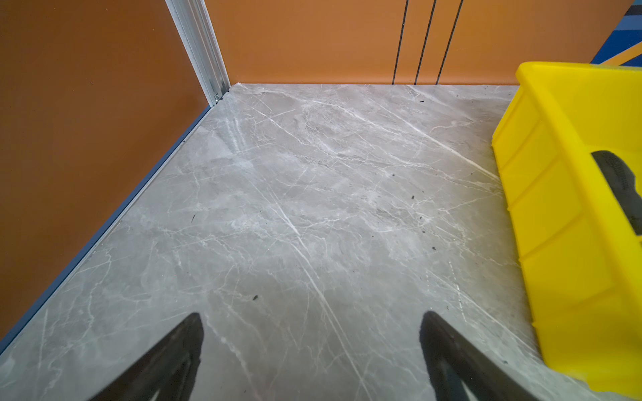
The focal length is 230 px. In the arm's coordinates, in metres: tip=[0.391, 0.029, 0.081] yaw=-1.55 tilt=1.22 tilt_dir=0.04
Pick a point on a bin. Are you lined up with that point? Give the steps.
Bin: at (558, 113)
Spot straight below the gripper: (320, 361)
Error right in the picture ≈ 0.177 m
Error up in the picture ≈ 0.120 m
Picture right, in the arm's axes = (cos(yaw), sin(yaw)) = (cos(-1.55), sin(-1.55)) = (0.021, -1.000)
Picture up, in the arm's axes = (-sin(yaw), cos(yaw)) = (1.000, 0.021)
Move = error right · picture right + error up · picture up = 0.177 · (0.021, -1.000) + 0.120 · (1.000, 0.021) = (0.124, -0.174) m
Goal = tip + move = (0.391, 0.029) + (0.124, -0.174) = (0.515, -0.145) m
Distance to move = √(0.124² + (-0.174)²) = 0.214 m
Lined up (within 0.02 m)? 0.214 ≥ 0.02, so no
